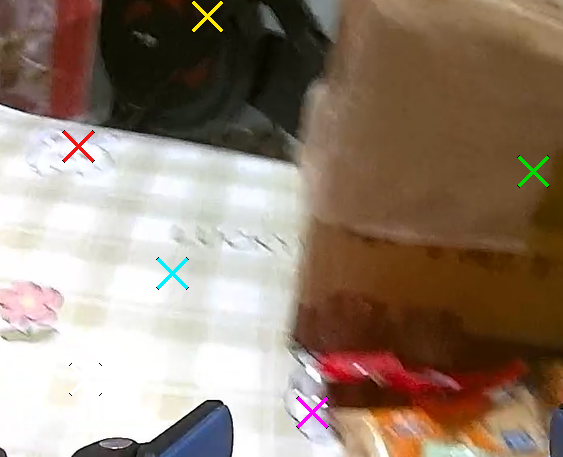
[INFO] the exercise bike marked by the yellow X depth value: 111.6 cm.
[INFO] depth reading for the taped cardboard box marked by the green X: 25.5 cm.
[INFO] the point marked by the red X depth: 47.2 cm.
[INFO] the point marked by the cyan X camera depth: 36.1 cm.
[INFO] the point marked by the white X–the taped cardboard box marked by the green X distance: 24.1 cm.
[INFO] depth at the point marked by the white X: 28.6 cm.
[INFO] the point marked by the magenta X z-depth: 29.0 cm.
